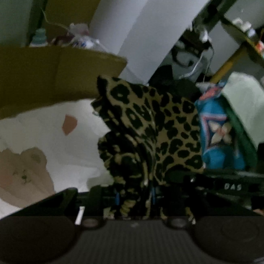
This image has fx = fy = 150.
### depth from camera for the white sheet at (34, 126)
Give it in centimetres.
40 centimetres

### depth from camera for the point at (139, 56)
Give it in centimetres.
53 centimetres

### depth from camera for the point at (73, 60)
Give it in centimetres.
40 centimetres

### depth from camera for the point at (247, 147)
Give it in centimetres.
43 centimetres

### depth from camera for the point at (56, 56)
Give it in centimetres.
37 centimetres

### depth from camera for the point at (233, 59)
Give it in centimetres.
96 centimetres

